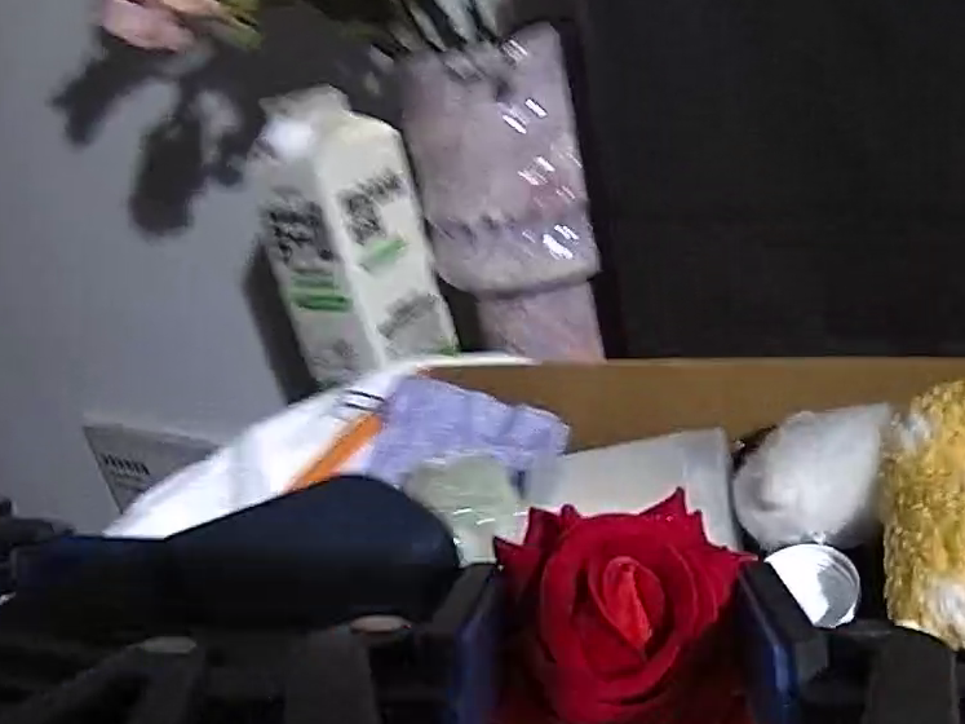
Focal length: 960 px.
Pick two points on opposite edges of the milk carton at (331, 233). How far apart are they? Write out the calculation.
True size ≈ 9.8 cm
Edge pixels: (266, 251), (418, 211)
Apparent size = √((418 - 266)² + (251 - 211)²) = 157 px
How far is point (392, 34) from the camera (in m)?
0.529
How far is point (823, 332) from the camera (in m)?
0.486
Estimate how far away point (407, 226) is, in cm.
57.5
